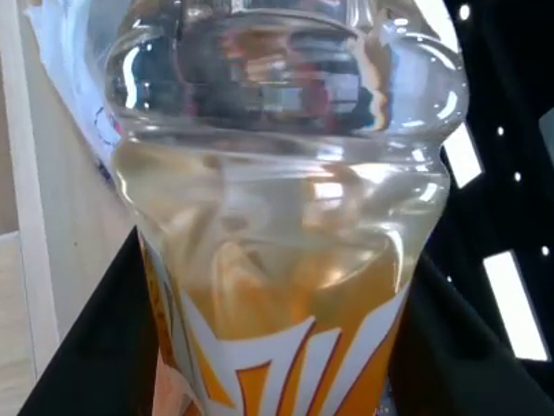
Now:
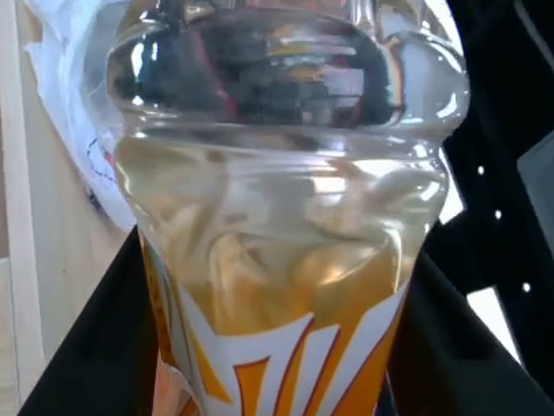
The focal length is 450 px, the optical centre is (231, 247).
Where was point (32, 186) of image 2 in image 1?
[38, 158]
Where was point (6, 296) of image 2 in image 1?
[17, 270]
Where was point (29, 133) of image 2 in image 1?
[33, 103]
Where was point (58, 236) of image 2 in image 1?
[67, 208]
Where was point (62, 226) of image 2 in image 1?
[71, 198]
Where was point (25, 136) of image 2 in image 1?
[29, 106]
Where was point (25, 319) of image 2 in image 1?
[37, 293]
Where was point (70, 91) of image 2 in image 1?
[74, 57]
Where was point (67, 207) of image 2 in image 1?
[76, 178]
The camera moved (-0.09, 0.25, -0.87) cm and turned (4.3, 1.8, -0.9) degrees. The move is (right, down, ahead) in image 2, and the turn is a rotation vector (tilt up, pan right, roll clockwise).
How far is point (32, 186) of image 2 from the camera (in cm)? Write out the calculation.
Match in image 1: (38, 158)
Lens distortion: small
With the camera's turn undone = (38, 158) rotated by (-4.3, -1.8, 0.9) degrees = (25, 189)
Disparity in x = 25 - 32 = -7 px, too small to triangulate
Depth by eye: about 33.1 cm
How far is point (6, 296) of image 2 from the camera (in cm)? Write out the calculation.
Match in image 1: (17, 270)
Lens distortion: small
With the camera's turn undone = (17, 270) rotated by (-4.3, -1.8, 0.9) degrees = (-3, 301)
Disparity in x = -3 - 6 = -9 px, too small to triangulate
Depth by eye: about 30.6 cm
